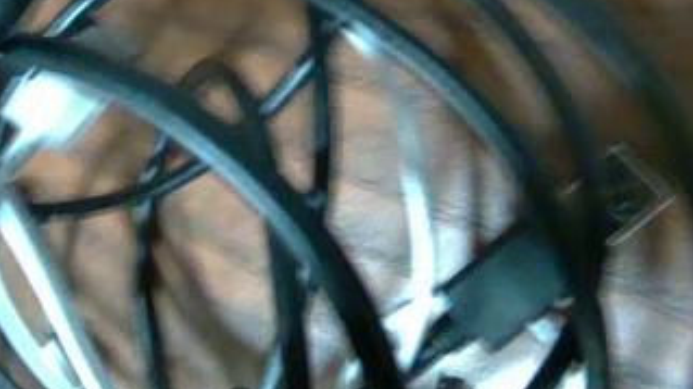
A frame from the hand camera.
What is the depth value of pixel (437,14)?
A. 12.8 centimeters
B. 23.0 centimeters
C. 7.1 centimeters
A

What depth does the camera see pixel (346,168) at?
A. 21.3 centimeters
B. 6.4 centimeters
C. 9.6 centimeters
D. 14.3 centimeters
D

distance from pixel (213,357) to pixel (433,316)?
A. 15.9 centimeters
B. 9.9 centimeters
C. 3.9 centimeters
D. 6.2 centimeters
D

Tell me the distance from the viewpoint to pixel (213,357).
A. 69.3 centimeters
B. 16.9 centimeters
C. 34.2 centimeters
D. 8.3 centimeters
B

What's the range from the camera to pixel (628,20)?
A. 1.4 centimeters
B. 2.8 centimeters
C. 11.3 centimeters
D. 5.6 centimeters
C

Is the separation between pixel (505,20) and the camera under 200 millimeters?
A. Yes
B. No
A

